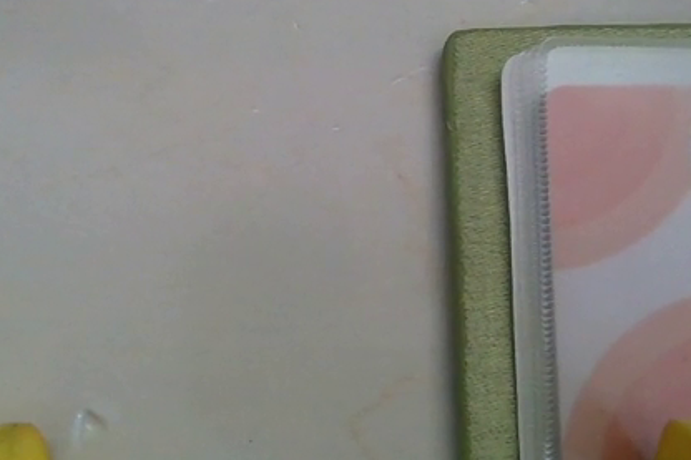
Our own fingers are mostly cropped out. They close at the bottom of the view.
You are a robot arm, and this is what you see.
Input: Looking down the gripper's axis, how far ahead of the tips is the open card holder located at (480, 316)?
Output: 0.017 metres
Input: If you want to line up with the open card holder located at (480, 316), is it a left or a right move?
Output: right
